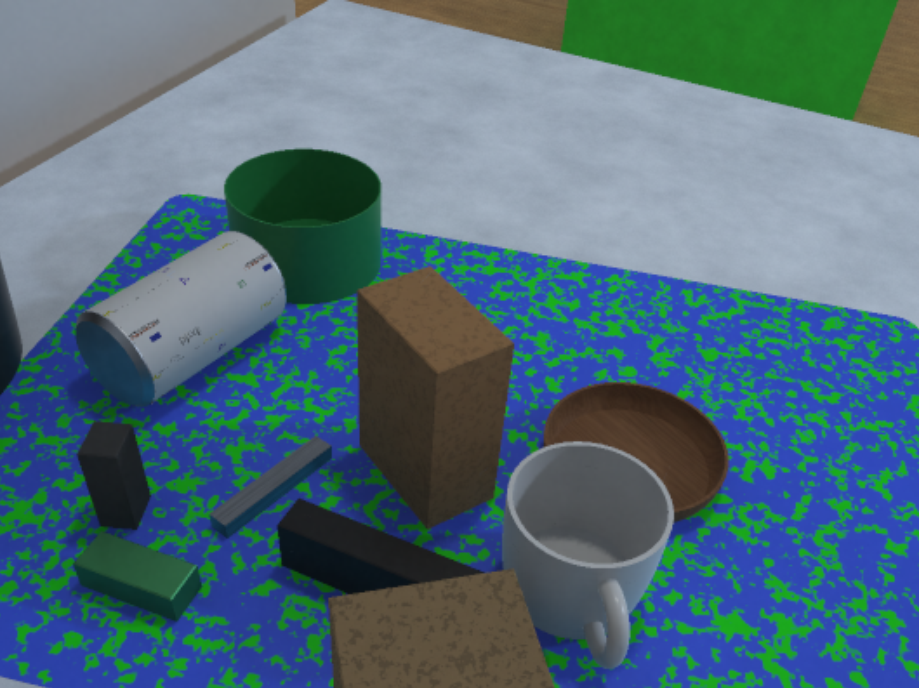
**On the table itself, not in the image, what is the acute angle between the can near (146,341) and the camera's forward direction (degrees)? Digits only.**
32

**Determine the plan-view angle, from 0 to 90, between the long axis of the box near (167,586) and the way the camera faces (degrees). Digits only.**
73

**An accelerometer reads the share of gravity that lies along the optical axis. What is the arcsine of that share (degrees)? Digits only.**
39

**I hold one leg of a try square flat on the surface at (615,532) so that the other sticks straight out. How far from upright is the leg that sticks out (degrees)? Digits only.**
80

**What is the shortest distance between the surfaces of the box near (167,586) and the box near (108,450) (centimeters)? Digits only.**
1.7

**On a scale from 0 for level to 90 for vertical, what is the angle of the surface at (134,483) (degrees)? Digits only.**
90

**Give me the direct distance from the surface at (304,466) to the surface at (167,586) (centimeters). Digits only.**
10.8

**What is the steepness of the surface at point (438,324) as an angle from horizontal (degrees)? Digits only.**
0

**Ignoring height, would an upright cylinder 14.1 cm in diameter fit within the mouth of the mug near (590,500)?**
no

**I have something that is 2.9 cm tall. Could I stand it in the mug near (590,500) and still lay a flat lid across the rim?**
yes

